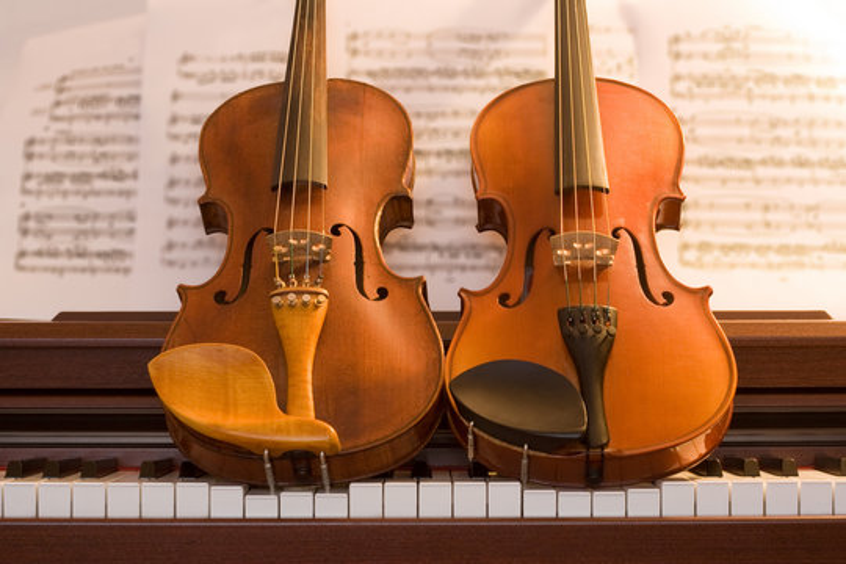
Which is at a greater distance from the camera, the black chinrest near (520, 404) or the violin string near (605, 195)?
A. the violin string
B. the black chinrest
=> A.
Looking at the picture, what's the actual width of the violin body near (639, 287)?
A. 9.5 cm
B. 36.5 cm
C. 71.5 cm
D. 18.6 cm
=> D.
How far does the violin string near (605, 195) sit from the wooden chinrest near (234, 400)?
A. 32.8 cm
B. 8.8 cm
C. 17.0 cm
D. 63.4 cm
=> A.
